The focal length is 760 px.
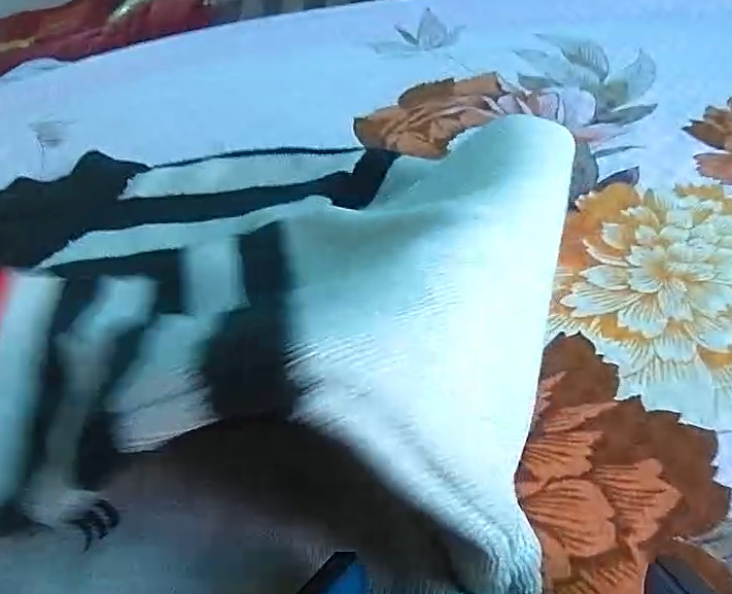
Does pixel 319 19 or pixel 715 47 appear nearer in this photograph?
pixel 715 47

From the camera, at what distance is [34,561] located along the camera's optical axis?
0.187 meters

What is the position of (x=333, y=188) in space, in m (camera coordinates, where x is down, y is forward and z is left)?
(-0.044, 0.314, 0.014)

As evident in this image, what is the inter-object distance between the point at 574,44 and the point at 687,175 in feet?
0.536

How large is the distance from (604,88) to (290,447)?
27.3cm

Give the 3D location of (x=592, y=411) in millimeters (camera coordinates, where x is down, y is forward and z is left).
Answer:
(32, 207, -63)

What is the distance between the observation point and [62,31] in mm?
1536

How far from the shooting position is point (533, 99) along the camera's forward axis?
0.376 metres

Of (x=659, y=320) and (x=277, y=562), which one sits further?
(x=659, y=320)

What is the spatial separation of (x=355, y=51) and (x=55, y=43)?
1262 mm

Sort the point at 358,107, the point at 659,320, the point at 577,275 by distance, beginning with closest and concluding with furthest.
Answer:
the point at 659,320 < the point at 577,275 < the point at 358,107

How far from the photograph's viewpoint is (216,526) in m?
0.188

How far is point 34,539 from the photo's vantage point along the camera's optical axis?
7.62 inches

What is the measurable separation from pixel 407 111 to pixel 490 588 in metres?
0.281

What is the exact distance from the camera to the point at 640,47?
41.8 centimetres

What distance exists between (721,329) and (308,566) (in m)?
0.147

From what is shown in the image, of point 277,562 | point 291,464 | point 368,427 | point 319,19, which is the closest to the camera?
point 368,427

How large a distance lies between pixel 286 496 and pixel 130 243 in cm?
16.6

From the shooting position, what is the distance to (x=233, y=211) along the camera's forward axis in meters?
0.320

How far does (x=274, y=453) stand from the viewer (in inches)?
7.96

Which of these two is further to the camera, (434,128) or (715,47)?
(715,47)

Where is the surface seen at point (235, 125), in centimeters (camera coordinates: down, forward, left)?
(-9.2, 40.2, 7.2)

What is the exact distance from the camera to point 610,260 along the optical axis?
262 mm
